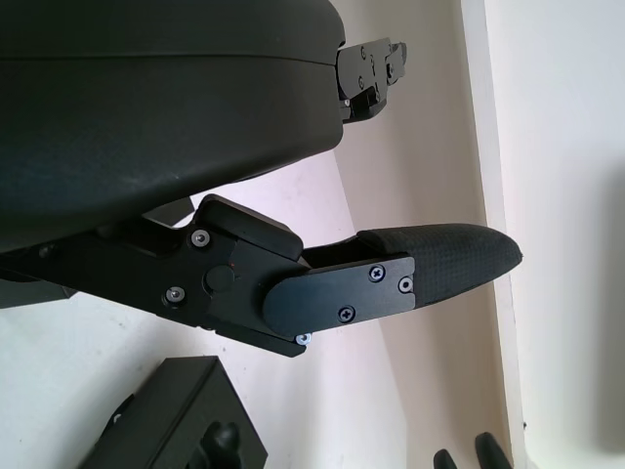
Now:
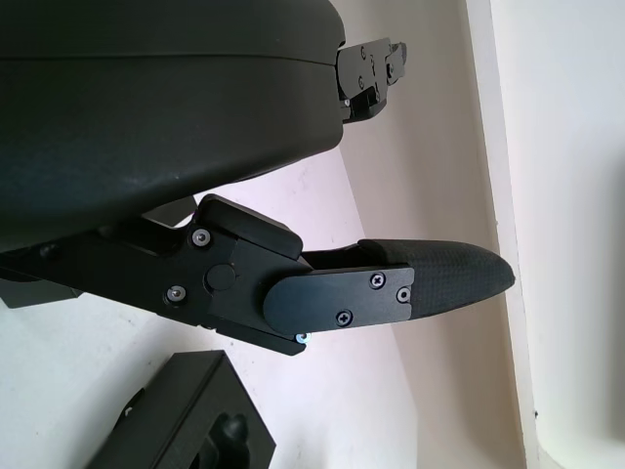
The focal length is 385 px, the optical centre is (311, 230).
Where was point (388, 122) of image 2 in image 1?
[382, 127]
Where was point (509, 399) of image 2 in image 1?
[498, 408]
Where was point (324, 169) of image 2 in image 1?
[319, 175]
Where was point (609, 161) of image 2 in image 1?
[600, 173]
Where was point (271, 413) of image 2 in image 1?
[263, 421]
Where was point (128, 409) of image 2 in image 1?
[117, 416]
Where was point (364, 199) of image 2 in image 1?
[358, 206]
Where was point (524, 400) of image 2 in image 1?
[513, 410]
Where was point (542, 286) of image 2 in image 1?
[533, 296]
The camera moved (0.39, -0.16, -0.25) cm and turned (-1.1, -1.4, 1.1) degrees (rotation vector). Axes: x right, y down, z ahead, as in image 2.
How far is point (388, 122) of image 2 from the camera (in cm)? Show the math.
In image 1: (382, 127)
Lens distortion: small
Corrected for the turn = (382, 127) rotated by (1.1, 1.4, -1.1) degrees = (390, 117)
Parallax in y = 117 − 122 = -5 px, too small to triangulate
Depth by eye ≈ 48.1 cm
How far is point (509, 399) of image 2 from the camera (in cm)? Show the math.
In image 1: (498, 408)
Lens distortion: small
Corrected for the turn = (498, 408) rotated by (1.1, 1.4, -1.1) degrees = (511, 398)
Parallax in x = 511 − 509 = 2 px, too small to triangulate
Depth by eye ≈ 68.3 cm
